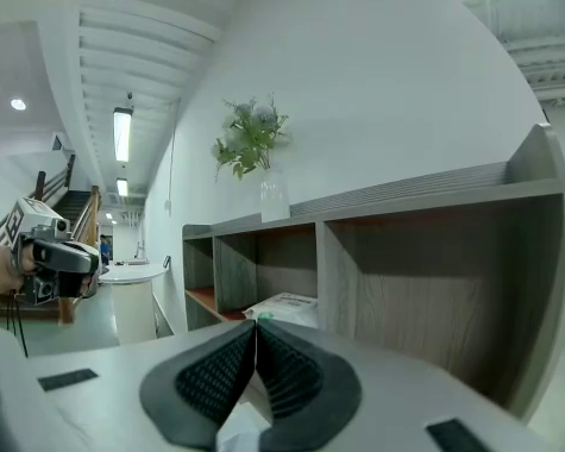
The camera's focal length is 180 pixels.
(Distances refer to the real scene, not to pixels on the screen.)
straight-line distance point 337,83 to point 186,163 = 1123 mm.
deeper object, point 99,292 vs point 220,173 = Point 99,292.
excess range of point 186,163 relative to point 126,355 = 1074 mm.
